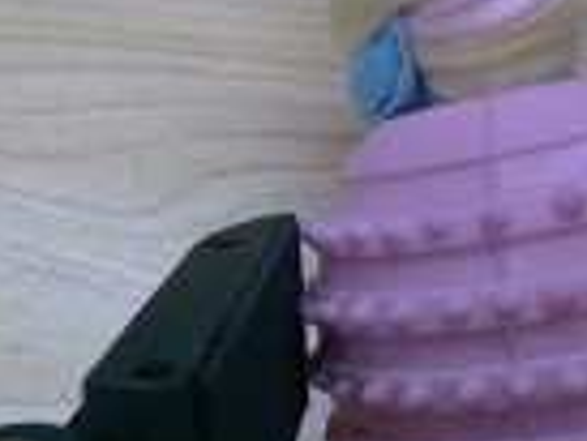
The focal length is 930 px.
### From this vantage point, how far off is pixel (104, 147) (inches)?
The depth is 6.4 in.

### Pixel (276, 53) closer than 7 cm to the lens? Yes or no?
no

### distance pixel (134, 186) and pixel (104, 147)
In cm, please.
approx 1.0 cm

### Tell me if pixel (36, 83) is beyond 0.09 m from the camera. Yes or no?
yes

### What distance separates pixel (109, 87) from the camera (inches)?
Roughly 6.7 in.

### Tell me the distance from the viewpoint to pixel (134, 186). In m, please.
It's roughly 0.157 m from the lens.

